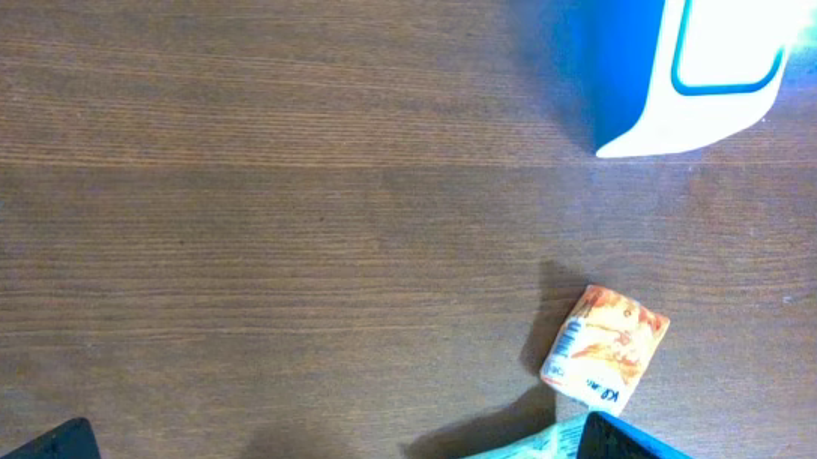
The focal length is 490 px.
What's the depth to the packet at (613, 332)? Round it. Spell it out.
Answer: Thirty-two centimetres.
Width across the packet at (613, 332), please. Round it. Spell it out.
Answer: Six centimetres.
